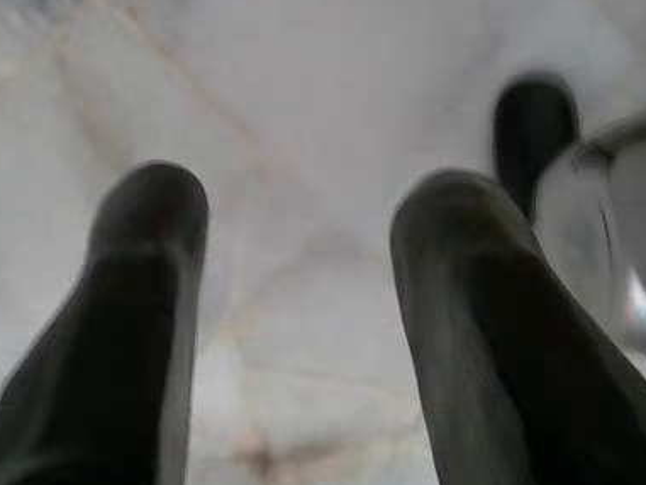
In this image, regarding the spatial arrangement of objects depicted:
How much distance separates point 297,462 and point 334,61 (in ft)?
1.271

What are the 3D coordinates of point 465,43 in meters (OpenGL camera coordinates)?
(0.123, 0.173, -0.601)

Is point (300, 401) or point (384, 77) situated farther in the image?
point (300, 401)

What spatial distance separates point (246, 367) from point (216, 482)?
0.128 m

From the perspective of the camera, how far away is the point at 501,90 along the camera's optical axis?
2.011 ft

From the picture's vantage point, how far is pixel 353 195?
0.633m

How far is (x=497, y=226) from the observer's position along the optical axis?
0.284 ft

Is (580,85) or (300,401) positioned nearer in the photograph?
(580,85)

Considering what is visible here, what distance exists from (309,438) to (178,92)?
0.355m

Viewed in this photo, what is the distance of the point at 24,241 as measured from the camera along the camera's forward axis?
643 millimetres

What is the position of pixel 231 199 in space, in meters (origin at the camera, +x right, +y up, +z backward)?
(-0.085, 0.040, -0.633)

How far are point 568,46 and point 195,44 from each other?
0.324 metres

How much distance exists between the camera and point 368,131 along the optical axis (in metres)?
0.619

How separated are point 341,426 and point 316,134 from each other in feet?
0.929

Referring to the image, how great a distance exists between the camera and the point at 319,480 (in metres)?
0.705

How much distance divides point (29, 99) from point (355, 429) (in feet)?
1.445

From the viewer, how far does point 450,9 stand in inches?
23.39

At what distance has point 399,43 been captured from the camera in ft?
1.968

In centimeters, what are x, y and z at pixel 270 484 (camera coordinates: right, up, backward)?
(-5.4, -23.9, -70.6)

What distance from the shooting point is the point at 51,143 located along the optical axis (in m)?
0.618
